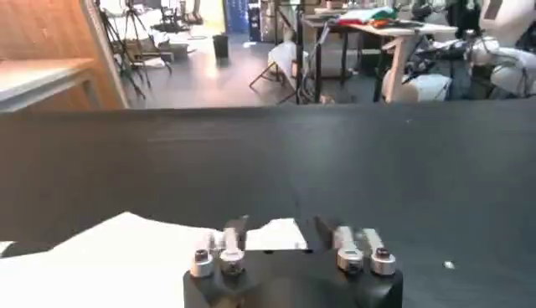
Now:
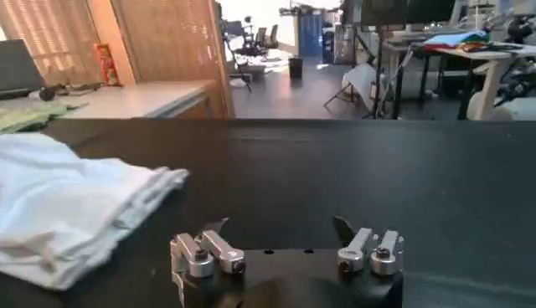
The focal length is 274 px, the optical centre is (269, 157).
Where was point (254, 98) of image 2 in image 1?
[175, 79]
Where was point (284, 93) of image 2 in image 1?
[209, 73]
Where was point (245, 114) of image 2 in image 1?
[165, 97]
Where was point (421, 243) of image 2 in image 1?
out of view
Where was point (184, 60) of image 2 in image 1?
[55, 32]
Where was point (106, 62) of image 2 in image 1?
out of view
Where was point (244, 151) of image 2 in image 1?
[64, 159]
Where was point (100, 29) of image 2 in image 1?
out of view
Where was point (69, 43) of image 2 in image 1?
out of view
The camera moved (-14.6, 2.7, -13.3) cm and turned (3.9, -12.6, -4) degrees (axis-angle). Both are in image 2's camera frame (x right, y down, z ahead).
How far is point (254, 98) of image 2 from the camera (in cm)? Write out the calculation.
In image 1: (175, 79)
Lens distortion: small
Without the rotation = (175, 79) rotated by (-3.9, 12.6, 4) degrees = (244, 98)
Parallax in x = 244 - 254 = -10 px
Pixels from centre = 244 - 269 = -25 px
Depth = (focal length * move right - pixels from centre * move ahead) / parallax = (274 * (-14.6) - (-25) * (-13.3)) / (-10) = (-4000.4 - 332.5) / (-10) = -4332.9 / (-10) = 433.3 cm
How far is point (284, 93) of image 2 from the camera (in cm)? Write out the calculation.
In image 1: (209, 73)
Lens distortion: small
Without the rotation = (209, 73) rotated by (-3.9, 12.6, 4) degrees = (276, 93)
Parallax in x = 276 - 284 = -8 px, too small to triangulate
Depth ~ 443.9 cm
